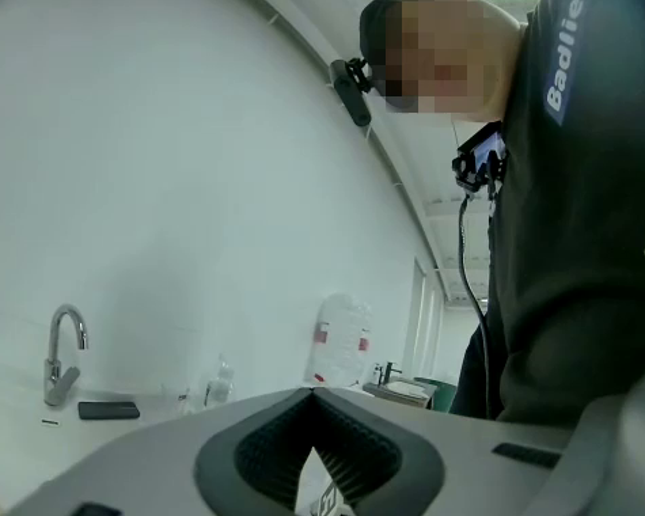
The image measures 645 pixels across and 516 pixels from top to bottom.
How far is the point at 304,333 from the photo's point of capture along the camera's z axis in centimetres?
95.3

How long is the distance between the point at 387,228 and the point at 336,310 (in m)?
1.208

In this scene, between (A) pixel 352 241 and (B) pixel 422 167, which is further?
(B) pixel 422 167

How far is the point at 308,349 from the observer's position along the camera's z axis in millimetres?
960

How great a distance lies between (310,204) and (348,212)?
1.302ft

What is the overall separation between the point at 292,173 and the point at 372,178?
3.406 feet

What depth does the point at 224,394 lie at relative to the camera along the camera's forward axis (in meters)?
0.478

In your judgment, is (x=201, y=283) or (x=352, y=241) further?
(x=352, y=241)

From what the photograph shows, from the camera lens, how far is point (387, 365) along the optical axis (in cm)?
178.5

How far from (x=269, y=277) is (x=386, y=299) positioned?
1.297m

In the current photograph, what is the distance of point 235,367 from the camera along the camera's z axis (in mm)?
636

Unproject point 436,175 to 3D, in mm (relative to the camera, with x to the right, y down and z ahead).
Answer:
(1416, -1058, 2381)

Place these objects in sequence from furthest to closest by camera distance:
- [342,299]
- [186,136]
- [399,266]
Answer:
[399,266] > [342,299] > [186,136]

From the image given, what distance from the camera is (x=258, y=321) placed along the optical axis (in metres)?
0.747

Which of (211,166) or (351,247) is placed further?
(351,247)

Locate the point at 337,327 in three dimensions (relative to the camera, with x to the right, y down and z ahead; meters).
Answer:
(0.076, 0.343, 0.966)

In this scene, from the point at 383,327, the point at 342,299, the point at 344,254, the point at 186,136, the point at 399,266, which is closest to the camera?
the point at 186,136

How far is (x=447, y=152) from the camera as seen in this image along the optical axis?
6.678 ft

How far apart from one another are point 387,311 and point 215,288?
1.583 meters

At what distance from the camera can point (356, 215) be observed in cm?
148.3

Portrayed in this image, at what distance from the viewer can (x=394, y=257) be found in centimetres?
204.9

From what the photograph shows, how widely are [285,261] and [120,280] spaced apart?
62.4cm

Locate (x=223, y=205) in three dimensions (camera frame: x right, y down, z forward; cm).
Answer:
(-34.4, -19.2, 67.7)
